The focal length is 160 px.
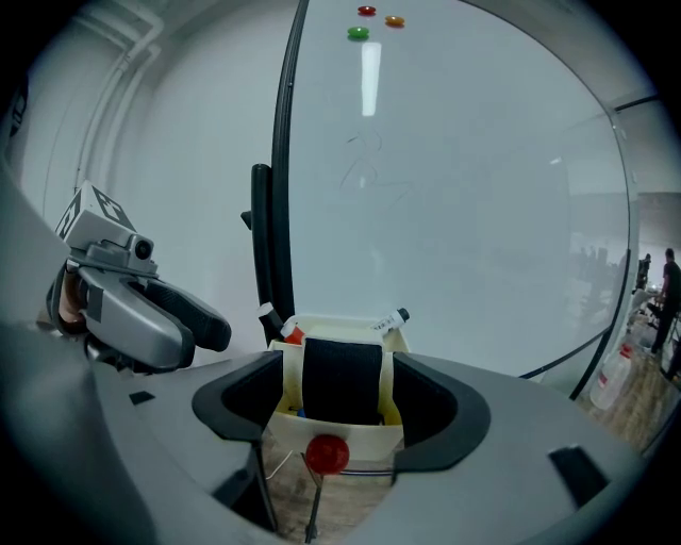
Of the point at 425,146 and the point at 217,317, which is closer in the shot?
the point at 217,317

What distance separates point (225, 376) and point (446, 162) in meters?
0.242

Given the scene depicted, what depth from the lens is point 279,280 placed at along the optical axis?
0.562 feet

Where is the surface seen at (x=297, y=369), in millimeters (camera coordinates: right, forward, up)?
(-38, 132, -89)

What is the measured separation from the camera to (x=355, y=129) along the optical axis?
0.133 m

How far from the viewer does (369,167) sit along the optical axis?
0.141 m

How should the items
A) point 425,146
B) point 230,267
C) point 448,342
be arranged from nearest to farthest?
point 425,146 → point 448,342 → point 230,267

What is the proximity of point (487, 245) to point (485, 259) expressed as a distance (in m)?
0.016

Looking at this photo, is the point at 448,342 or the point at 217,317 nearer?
the point at 217,317

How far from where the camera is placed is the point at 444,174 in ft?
0.434

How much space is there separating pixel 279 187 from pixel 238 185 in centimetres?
6.7

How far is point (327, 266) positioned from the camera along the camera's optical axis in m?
0.168

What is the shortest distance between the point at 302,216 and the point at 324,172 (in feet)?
0.164

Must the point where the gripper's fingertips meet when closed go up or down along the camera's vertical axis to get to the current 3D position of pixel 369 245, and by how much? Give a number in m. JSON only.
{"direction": "up", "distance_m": 0.080}

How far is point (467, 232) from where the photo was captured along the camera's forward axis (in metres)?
0.142

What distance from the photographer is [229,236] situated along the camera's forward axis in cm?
18.4

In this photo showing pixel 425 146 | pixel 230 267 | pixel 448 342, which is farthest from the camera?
pixel 230 267

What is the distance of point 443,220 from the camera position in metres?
0.143

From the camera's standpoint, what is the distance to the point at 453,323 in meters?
0.165

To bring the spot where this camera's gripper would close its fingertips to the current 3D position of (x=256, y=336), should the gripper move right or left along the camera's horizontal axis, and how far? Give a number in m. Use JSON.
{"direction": "left", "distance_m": 0.115}

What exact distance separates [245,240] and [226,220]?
0.041 metres

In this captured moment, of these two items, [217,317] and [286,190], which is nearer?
[217,317]

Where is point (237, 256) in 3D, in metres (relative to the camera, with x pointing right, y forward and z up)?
(-0.131, 0.188, 0.022)

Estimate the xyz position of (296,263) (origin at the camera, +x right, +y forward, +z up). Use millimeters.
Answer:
(-47, 171, 10)

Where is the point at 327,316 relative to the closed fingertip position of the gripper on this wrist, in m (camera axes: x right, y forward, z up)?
(-0.007, 0.074, 0.003)

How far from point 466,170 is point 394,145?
83 millimetres

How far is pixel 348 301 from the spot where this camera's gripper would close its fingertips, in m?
0.072
